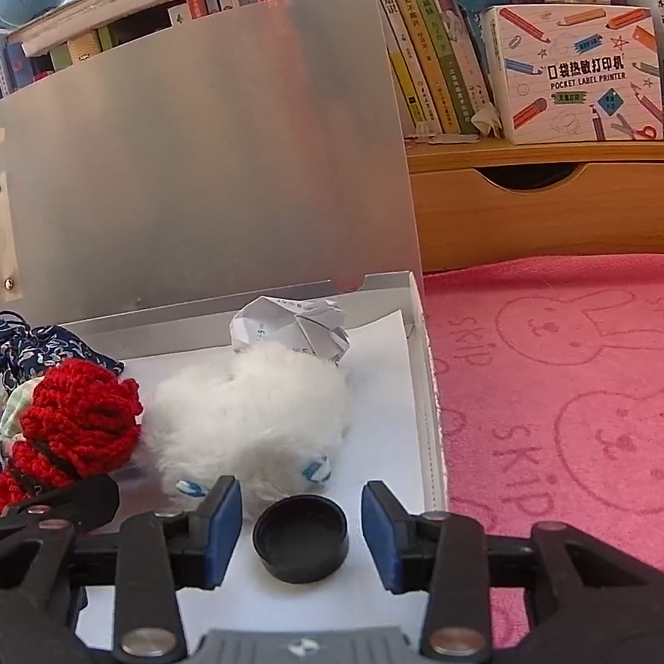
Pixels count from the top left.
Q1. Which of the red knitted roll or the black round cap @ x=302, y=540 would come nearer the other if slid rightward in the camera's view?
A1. the red knitted roll

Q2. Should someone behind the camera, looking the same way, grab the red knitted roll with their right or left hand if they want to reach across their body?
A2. right

